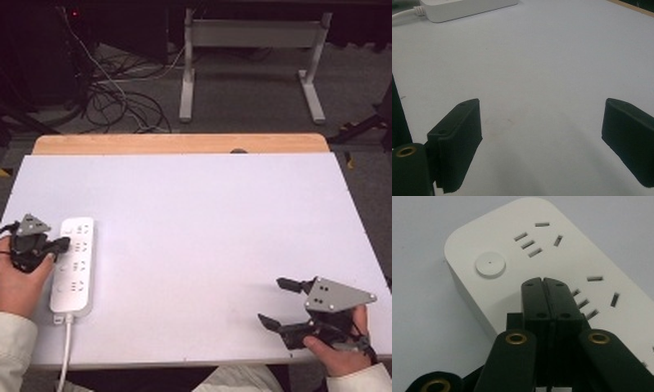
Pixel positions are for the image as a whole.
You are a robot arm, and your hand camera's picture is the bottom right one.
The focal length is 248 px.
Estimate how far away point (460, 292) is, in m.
0.138
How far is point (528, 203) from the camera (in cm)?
13.8
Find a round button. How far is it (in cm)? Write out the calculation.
Location: (490, 266)
Endpoints: (475, 264), (505, 264)
Apparent size = 505 − 475 = 30 px
Physical size ≈ 1.4 cm
Distance from the camera = focal length × physical size ÷ apparent size = 248 × 1.4 ÷ 30 = 11.6 cm
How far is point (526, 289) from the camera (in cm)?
9.6
